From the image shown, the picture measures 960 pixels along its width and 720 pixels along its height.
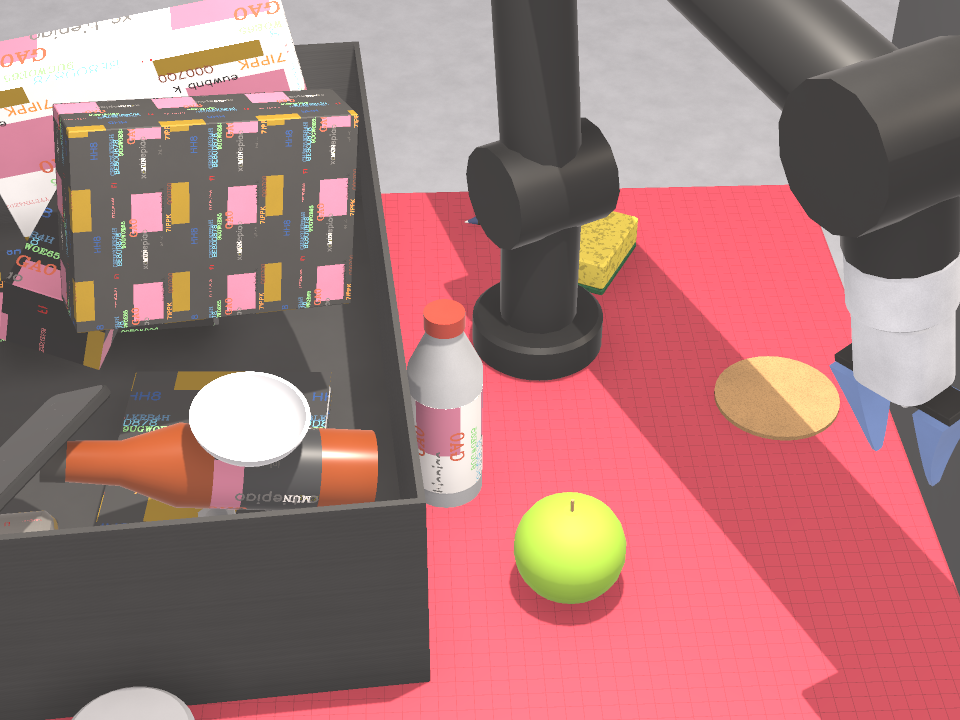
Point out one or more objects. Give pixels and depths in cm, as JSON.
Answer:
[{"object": "bowl", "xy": [249, 418], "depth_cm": 111.0}, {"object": "coaster", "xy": [776, 398], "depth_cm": 130.3}]

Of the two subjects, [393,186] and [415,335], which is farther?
[393,186]

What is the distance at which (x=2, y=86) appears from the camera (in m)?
1.19

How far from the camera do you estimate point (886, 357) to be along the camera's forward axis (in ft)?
2.93

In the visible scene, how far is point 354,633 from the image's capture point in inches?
40.82

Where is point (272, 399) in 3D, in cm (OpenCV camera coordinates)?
(-14.7, 2.8, 111.6)

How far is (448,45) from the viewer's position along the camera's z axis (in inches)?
132.63

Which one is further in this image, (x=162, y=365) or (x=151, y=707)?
(x=162, y=365)

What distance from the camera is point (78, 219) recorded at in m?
1.08

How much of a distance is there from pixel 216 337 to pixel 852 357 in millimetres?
614

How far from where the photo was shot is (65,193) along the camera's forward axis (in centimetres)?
109.2

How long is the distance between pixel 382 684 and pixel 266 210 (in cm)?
34.4

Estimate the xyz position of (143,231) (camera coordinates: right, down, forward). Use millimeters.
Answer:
(-235, -90, 1103)

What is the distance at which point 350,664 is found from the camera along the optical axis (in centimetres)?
105.6

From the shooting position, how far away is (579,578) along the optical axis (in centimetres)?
108.9

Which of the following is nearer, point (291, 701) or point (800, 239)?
point (291, 701)

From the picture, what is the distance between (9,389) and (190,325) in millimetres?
160

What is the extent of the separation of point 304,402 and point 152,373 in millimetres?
247
